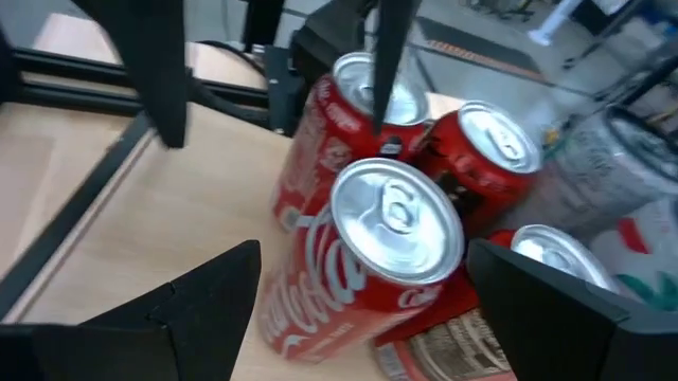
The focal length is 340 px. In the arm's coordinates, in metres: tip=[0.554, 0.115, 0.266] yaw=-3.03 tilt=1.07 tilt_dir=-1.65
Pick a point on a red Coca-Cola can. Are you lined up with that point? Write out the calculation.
Red Coca-Cola can: pixel (377, 250)
Where the gripper would land if lowered straight down: (364, 257)
Error right in the image ≈ 0.004 m
Error up in the image ≈ 0.004 m
Image right, in the arm's axes = (cos(yaw), sin(yaw)) = (cos(-3.03), sin(-3.03)) = (-0.994, -0.111)
Image up, in the arm's axes = (-sin(yaw), cos(yaw)) = (0.111, -0.994)
Move = error right × image right + error up × image up = 0.004 × (-0.994, -0.111) + 0.004 × (0.111, -0.994) = (-0.004, -0.004) m
New position = tip + move = (0.554, 0.115) + (-0.004, -0.004) = (0.550, 0.111) m
Distance to move = √((-0.004)² + (-0.004)²) = 0.006 m
Lined up (within 0.02 m)? 0.006 < 0.02, so yes
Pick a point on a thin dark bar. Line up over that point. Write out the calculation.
Thin dark bar: pixel (38, 253)
Where the gripper would land if lowered straight down: (364, 257)
Error right in the image ≈ -0.126 m
Error up in the image ≈ 0.022 m
Image right, in the arm's axes = (cos(yaw), sin(yaw)) = (cos(-3.03), sin(-3.03)) = (-0.994, -0.111)
Image up, in the arm's axes = (-sin(yaw), cos(yaw)) = (0.111, -0.994)
Move = error right × image right + error up × image up = -0.126 × (-0.994, -0.111) + 0.022 × (0.111, -0.994) = (0.128, -0.008) m
New position = tip + move = (0.554, 0.115) + (0.128, -0.008) = (0.682, 0.107) m
Distance to move = √(0.128² + (-0.008)²) = 0.128 m
Lined up to begin with (within 0.02 m)? 0.128 ≥ 0.02, so no
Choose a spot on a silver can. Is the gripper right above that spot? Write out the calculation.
Silver can: pixel (610, 168)
Where the gripper would land if lowered straight down: (364, 257)
Error right in the image ≈ 0.128 m
Error up in the image ≈ 0.061 m
Image right, in the arm's axes = (cos(yaw), sin(yaw)) = (cos(-3.03), sin(-3.03)) = (-0.994, -0.111)
Image up, in the arm's axes = (-sin(yaw), cos(yaw)) = (0.111, -0.994)
Move = error right × image right + error up × image up = 0.128 × (-0.994, -0.111) + 0.061 × (0.111, -0.994) = (-0.120, -0.075) m
New position = tip + move = (0.554, 0.115) + (-0.120, -0.075) = (0.434, 0.040) m
Distance to move = √((-0.120)² + (-0.075)²) = 0.142 m
Lined up (within 0.02 m)? 0.142 ≥ 0.02, so no
